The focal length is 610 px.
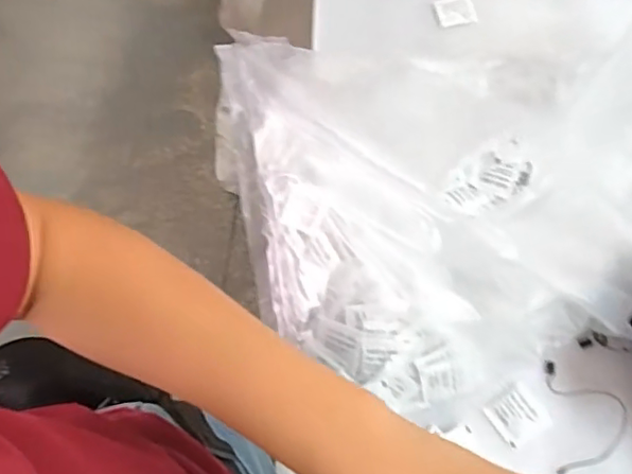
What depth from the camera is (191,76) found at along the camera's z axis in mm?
1620

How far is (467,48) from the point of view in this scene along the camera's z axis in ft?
2.12

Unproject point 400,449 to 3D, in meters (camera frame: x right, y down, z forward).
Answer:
(0.036, 0.090, 0.262)

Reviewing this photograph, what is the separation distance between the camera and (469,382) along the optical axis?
0.50m

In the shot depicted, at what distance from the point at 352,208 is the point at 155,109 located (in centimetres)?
118.8

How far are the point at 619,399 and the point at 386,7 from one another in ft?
1.52

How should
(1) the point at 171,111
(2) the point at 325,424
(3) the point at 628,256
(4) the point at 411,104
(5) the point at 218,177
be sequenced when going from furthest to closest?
1. (1) the point at 171,111
2. (5) the point at 218,177
3. (4) the point at 411,104
4. (3) the point at 628,256
5. (2) the point at 325,424

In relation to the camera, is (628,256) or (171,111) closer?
(628,256)

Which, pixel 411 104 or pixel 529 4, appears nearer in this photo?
pixel 411 104

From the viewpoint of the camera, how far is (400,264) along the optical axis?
0.48 metres

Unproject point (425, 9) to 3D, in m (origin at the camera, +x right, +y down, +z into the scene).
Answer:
(0.124, -0.259, 0.682)

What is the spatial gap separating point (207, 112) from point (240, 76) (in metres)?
0.97

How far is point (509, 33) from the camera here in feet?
2.15

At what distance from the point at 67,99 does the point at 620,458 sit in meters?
1.39

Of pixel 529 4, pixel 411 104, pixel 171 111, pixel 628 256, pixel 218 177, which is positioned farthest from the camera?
pixel 171 111

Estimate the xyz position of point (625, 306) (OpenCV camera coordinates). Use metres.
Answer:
(0.248, 0.056, 0.489)

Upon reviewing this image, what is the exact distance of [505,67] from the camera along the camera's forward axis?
62.5 centimetres

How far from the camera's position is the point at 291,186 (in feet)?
1.77

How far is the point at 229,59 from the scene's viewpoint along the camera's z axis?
61.3 cm

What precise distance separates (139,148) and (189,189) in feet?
0.55

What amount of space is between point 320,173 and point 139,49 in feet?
4.49

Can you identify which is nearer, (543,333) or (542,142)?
(543,333)

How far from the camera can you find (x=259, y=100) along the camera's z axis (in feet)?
1.98
